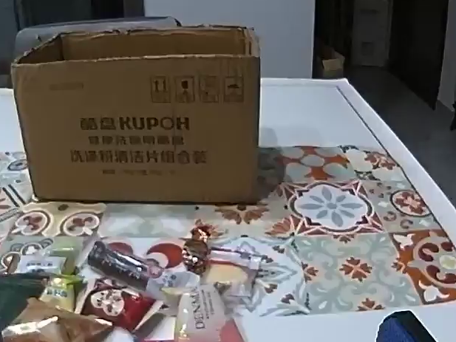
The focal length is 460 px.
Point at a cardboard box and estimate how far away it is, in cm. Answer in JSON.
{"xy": [127, 114], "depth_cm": 41.0}
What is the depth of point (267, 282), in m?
0.35
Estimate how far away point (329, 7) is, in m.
3.46
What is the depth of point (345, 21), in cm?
346.0
